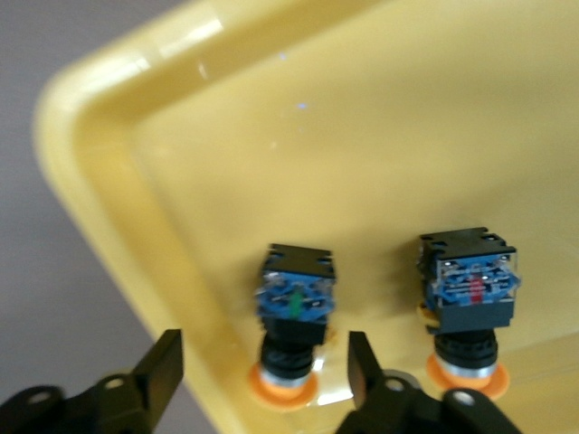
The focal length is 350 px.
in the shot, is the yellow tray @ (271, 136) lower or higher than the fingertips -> higher
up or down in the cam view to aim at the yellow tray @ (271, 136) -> up
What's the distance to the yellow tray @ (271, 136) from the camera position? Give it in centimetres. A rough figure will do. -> 17 cm
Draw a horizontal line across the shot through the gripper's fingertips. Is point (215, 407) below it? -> yes
